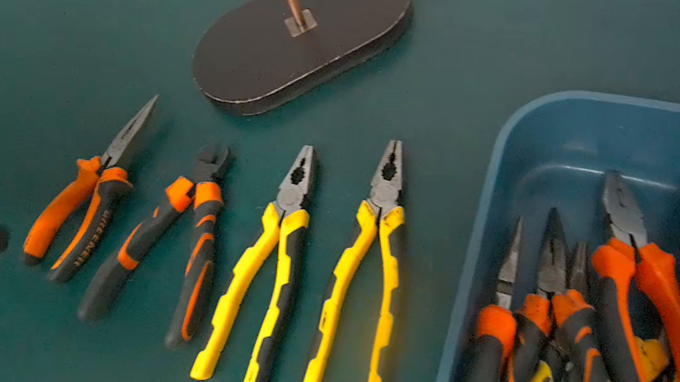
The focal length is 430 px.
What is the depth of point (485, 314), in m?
0.241
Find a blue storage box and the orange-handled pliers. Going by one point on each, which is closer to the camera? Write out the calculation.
Blue storage box: pixel (576, 135), depth ≈ 29.4 cm
Orange-handled pliers: pixel (101, 180), depth ≈ 36.7 cm
Compare the depths: 29.4 < 36.7
Closer to the camera: blue storage box
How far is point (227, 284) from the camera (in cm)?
31.8
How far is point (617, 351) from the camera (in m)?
0.224
